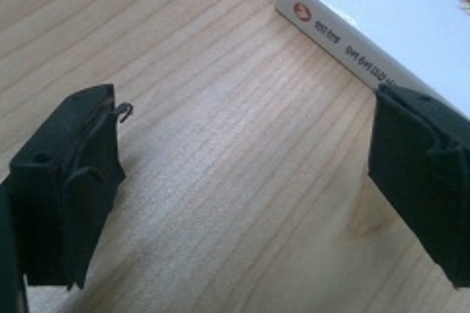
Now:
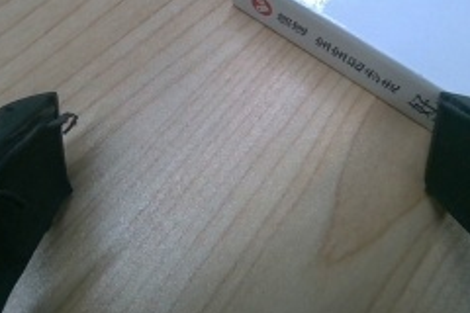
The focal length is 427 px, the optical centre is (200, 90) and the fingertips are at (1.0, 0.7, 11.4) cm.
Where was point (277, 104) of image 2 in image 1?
[311, 99]
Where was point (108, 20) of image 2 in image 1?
[162, 15]
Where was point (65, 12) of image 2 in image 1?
[123, 5]
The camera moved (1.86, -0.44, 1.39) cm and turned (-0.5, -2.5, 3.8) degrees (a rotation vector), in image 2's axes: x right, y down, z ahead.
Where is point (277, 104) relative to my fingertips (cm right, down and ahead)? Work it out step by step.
Same point in image 1: (311, 99)
Lens distortion: small
Corrected for the turn = (311, 99) rotated by (0.5, 2.5, -3.8) degrees = (331, 87)
Shift in x = 331 − 277 = 54 px
Pixels from centre = 331 − 200 = 131 px
Depth = (focal length × move right − pixels from centre × move ahead) / shift = (427 × 1.86 − 131 × 1.39) / 54 = (794.22 − 182.09) / 54 = 612.13 / 54 = 11.3 cm
Right of the camera = (x − centre x) × depth / focal length = (277 − 200) × 11.3 / 427 = 2.0 cm
Down from the camera = (y − centre y) × depth / focal length = (104 − 90) × 11.3 / 427 = 0.4 cm
Offset = (right, down, depth) − fingertips = (2.0, 0.4, 11.3) − (1.0, 0.7, 11.4) = (1.0, -0.3, -0.1) cm
If I closed now, would that point be between the fingertips? yes
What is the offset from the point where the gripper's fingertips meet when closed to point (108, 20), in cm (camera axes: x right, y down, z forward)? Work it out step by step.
Same point in image 1: (162, 15)
Lens distortion: small
Corrected for the turn = (162, 15) rotated by (0.5, 2.5, -3.8) degrees = (176, 13)
Shift in x = 176 − 108 = 68 px
Pixels from centre = 176 − 200 = -24 px
Depth = (focal length × move right − pixels from centre × move ahead) / shift = (427 × 1.86 − (-24) × 1.39) / 68 = (794.22 − (-33.36)) / 68 = 827.58 / 68 = 12.2 cm
Right of the camera = (x − centre x) × depth / focal length = (108 − 200) × 12.2 / 427 = -2.6 cm
Down from the camera = (y − centre y) × depth / focal length = (20 − 90) × 12.2 / 427 = -2.0 cm
Offset = (right, down, depth) − fingertips = (-2.6, -2.0, 12.2) − (1.0, 0.7, 11.4) = (-3.6, -2.7, 0.8) cm
If I closed now, would that point be between the fingertips? no
